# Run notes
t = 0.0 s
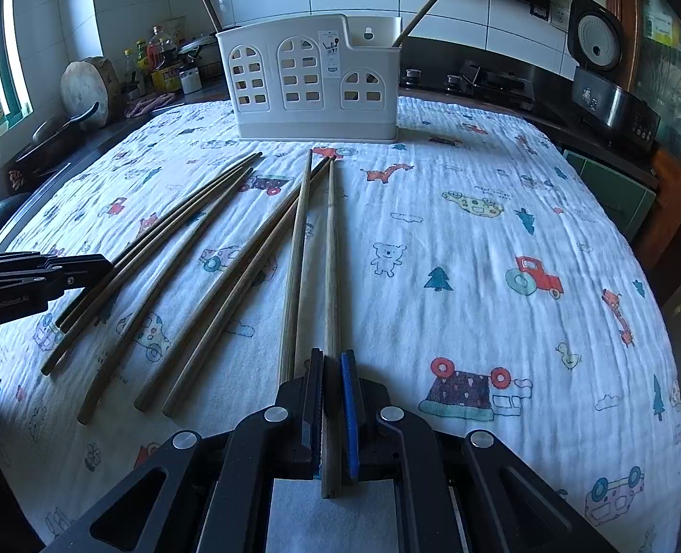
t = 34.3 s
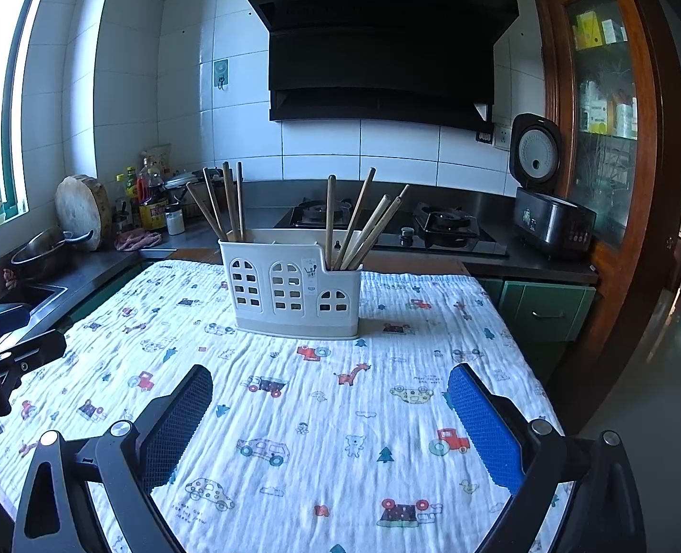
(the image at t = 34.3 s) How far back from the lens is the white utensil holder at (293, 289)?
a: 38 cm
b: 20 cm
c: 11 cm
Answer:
a
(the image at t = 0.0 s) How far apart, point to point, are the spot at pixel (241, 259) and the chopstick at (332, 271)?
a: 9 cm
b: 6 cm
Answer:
b
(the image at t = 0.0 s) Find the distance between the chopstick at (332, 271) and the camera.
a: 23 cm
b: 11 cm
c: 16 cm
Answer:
c
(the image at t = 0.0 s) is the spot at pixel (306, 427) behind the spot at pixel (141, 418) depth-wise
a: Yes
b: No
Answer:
b
